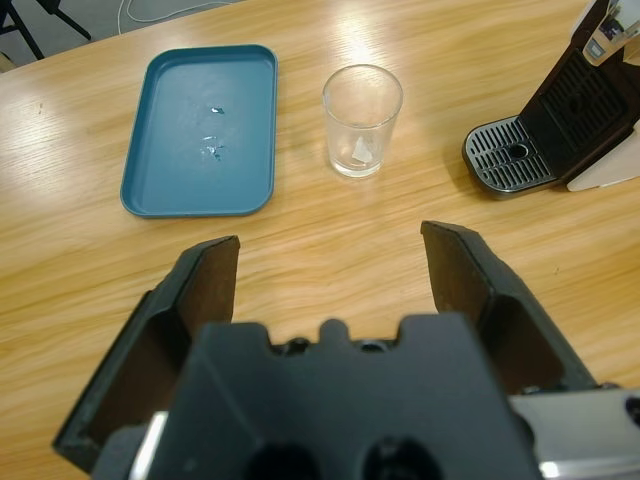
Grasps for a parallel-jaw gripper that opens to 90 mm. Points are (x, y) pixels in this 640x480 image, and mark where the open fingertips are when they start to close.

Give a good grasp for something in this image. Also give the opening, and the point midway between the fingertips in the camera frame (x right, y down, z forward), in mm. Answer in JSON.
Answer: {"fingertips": [[129, 131], [151, 129]], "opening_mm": 28, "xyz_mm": [-226, -156, 360]}

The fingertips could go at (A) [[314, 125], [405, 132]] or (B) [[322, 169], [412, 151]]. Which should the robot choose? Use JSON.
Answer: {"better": "A", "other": "slips"}

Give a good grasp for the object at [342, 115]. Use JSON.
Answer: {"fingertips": [[315, 110], [406, 117]]}

